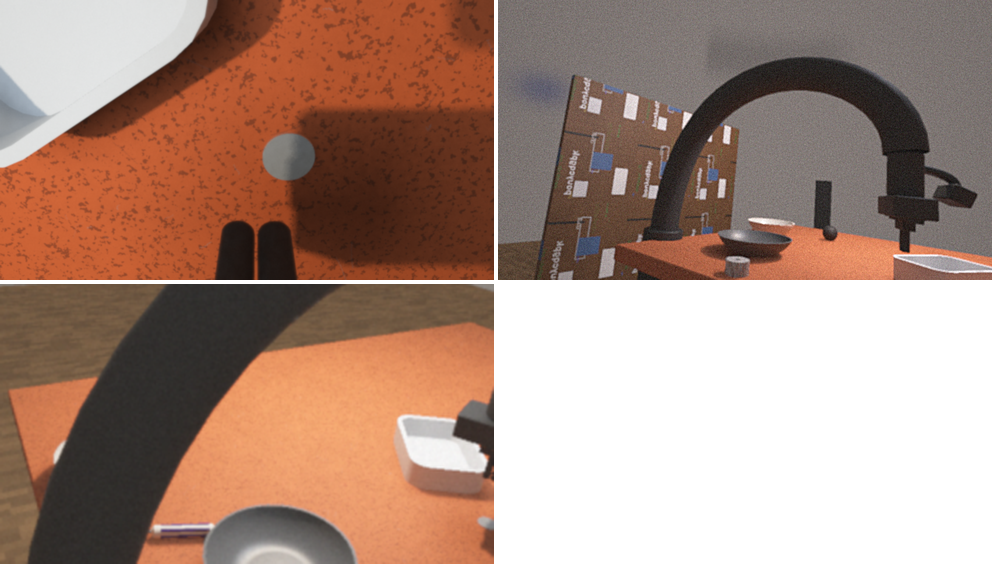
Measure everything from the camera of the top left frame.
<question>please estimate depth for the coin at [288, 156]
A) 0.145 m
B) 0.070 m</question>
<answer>A)</answer>
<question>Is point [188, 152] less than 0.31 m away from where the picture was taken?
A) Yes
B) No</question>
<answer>A)</answer>
